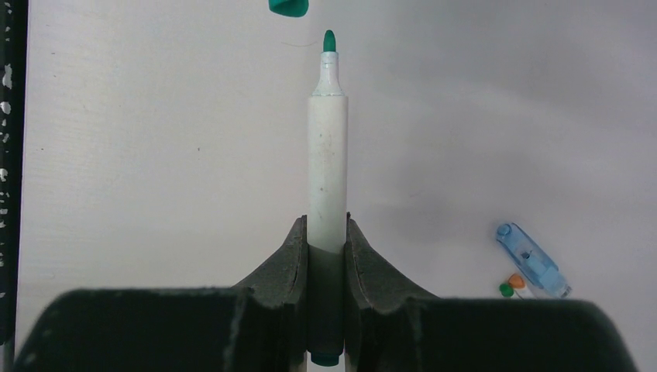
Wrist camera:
Figure out whether the white pen @ [328, 147] or pixel [203, 89] is nearer the camera. Answer: the white pen @ [328, 147]
In this picture, how far from the camera is pixel [186, 72], in inches? Answer: 7.1 in
What's the length of the vector from the white pen @ [328, 147] to pixel [414, 201], in inches? Answer: 6.3 in
In the actual world, pixel [469, 131] is how far from pixel [197, 318], in inches? Answer: 9.8 in
How far away from the viewer does pixel [414, 201] sit, in inches? Answer: 9.7 in
How far does pixel [186, 72] sit from pixel [457, 135], in inches? Answer: 7.3 in
Need depth of pixel [457, 135] from the camera. Measure in inches. Answer: 9.6 in
What distance is pixel [159, 184] from the camera at, in inches? Answer: 7.5 in
